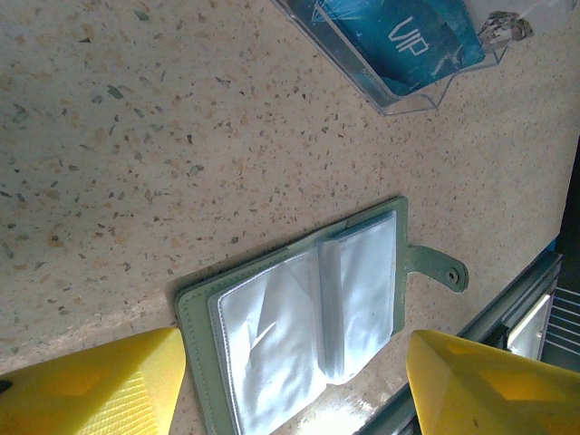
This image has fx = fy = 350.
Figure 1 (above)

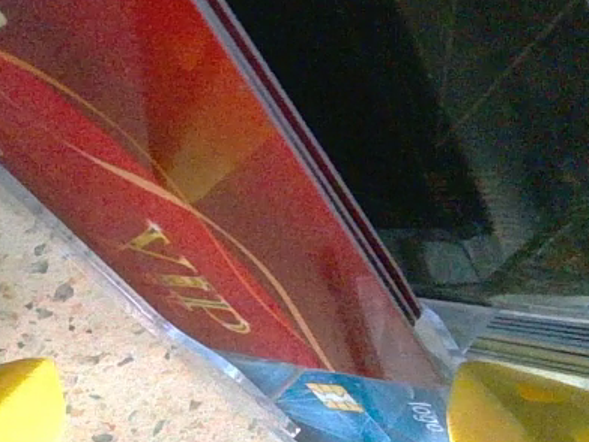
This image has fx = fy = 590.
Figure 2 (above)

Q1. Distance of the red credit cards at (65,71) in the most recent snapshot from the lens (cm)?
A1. The red credit cards at (65,71) in the most recent snapshot sits about 6.6 centimeters away.

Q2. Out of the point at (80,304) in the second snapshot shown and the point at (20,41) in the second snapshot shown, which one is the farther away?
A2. The point at (80,304) in the second snapshot shown.

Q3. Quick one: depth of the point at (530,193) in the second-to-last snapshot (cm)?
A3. Estimated at 40.5 centimeters.

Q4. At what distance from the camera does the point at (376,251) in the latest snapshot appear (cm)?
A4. I'd estimate 7.9 centimeters.

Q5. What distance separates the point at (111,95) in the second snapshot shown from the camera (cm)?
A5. I'd say 6.7 centimeters.

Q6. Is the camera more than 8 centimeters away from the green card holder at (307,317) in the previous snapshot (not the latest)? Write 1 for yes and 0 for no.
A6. 1

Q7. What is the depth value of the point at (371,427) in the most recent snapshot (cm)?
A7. Maybe 12.4 centimeters.

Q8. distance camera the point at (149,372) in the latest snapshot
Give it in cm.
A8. Close to 12.4 centimeters.

